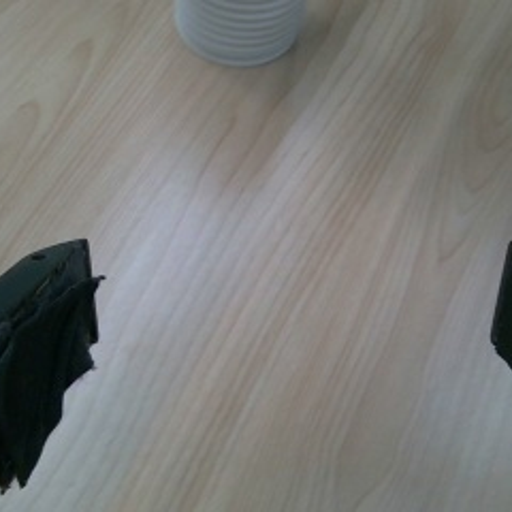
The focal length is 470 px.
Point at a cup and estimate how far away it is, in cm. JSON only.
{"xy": [240, 33], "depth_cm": 24.2}
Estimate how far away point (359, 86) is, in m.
0.264
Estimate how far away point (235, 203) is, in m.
0.230
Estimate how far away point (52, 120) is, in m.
0.237
